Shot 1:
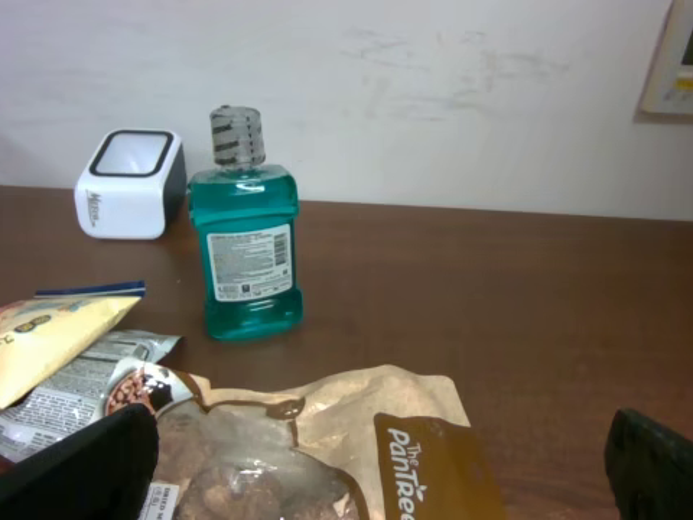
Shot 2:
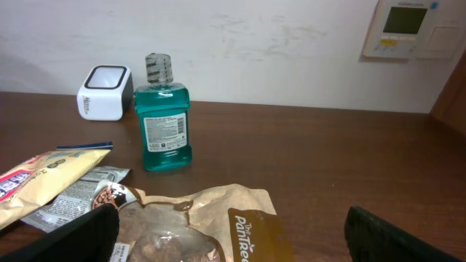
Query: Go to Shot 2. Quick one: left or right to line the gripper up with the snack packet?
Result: Left.
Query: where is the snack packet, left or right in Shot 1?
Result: Left.
